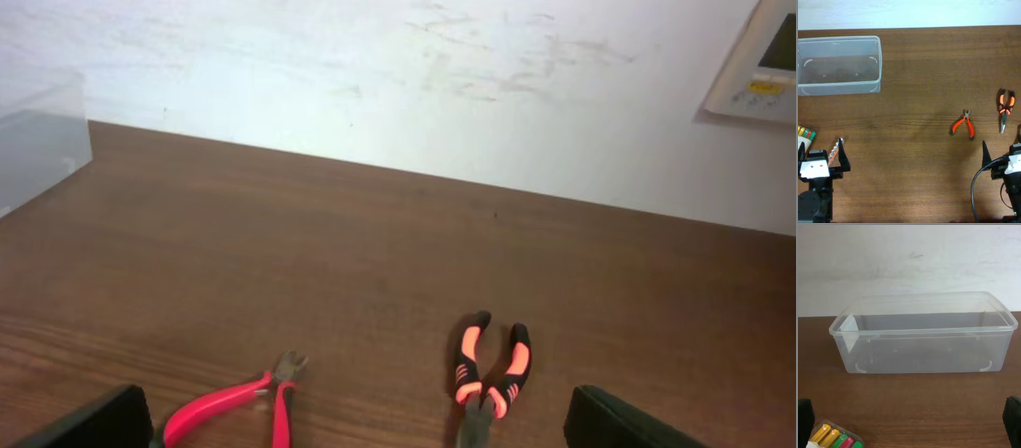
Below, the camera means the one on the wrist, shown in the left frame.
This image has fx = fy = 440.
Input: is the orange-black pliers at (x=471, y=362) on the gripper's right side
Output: yes
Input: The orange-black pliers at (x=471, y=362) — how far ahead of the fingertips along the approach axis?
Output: Projected onto the approach axis, the distance from the fingertips to the orange-black pliers at (x=471, y=362) comes to 0.181m.
